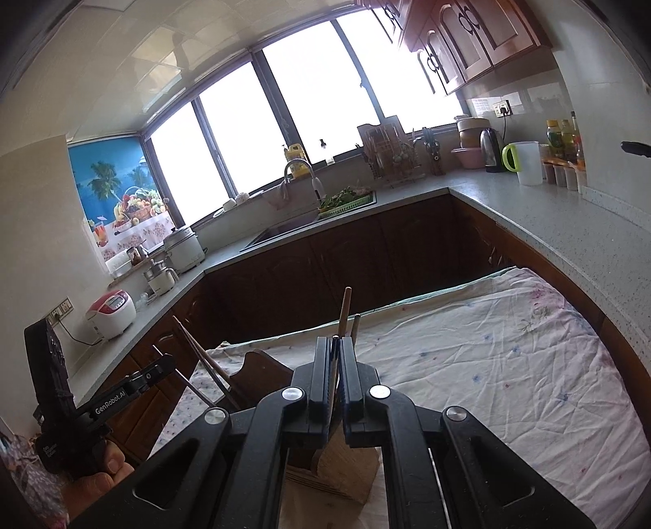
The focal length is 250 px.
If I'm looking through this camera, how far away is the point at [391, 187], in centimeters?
137.4 cm.
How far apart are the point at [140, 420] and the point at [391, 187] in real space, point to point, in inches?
70.1 in.
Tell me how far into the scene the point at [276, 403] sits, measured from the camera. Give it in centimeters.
7.4 cm.
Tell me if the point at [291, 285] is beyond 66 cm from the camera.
Yes.
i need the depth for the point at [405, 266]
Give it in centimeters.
122.0 cm.
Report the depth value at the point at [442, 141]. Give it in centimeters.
126.5 cm.
